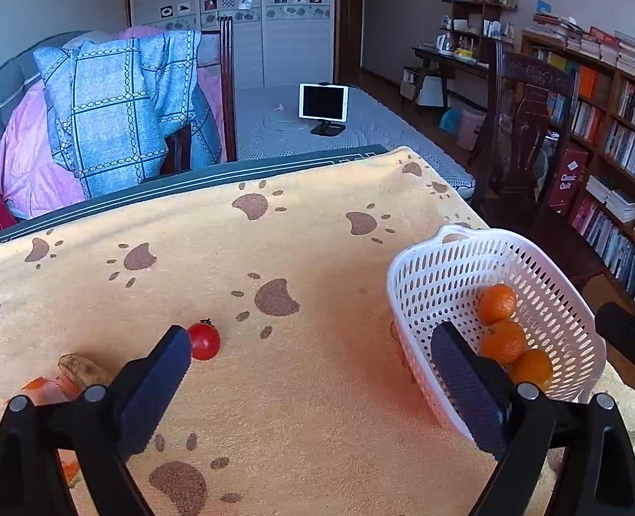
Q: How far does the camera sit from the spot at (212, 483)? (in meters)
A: Approximately 0.163 m.
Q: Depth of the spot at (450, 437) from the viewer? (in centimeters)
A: Approximately 19.0 cm.
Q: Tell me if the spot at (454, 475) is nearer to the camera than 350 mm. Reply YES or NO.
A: YES.
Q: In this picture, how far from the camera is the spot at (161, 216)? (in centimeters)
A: Approximately 34.5 cm.
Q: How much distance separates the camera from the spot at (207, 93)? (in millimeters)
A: Approximately 738 mm.
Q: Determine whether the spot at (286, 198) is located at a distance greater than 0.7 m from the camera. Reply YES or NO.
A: NO.
